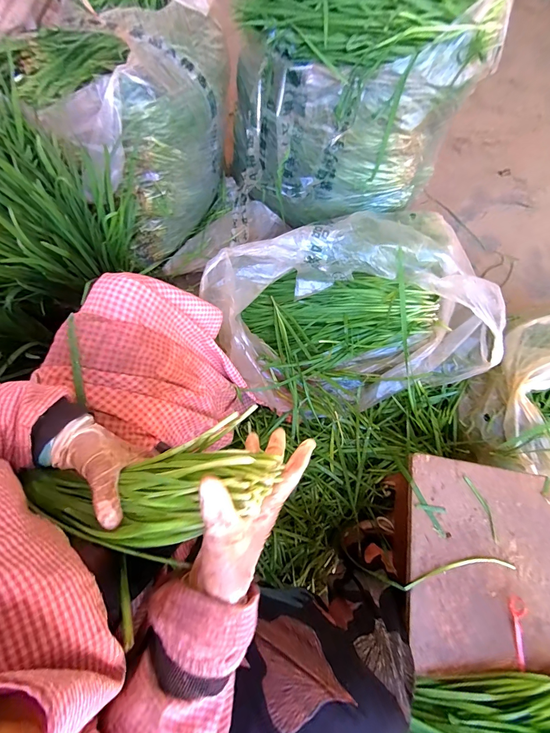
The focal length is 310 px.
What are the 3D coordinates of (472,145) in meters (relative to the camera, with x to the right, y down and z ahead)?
(0.731, -0.819, 1.129)

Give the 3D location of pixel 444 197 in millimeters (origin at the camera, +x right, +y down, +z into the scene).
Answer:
(575, -575, 1038)

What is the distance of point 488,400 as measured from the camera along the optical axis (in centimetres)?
62.2

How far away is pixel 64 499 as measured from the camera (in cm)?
29.0

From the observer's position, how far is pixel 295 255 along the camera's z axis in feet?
2.041

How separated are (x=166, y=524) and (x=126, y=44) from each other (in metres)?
0.818

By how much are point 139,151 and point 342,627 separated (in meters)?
0.836

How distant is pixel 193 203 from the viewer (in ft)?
2.575

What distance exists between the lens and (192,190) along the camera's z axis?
2.456 feet

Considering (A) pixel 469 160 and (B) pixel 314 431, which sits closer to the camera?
(B) pixel 314 431

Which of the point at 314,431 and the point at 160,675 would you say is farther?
the point at 314,431

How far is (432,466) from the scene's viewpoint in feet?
1.578

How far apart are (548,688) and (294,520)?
0.405 m

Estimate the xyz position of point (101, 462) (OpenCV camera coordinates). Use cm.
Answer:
(-16.2, 9.0, 28.5)

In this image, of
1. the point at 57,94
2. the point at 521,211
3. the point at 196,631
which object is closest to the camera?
the point at 196,631

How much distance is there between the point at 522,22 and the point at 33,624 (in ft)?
7.742

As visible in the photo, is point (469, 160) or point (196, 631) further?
point (469, 160)

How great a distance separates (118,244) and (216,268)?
0.204 metres

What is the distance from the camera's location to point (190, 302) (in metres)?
0.531

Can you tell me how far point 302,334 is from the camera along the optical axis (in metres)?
0.735

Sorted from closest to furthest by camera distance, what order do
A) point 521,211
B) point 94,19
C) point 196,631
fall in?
point 196,631 < point 94,19 < point 521,211

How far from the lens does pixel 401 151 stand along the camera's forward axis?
2.156 ft

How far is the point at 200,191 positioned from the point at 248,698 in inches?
36.74
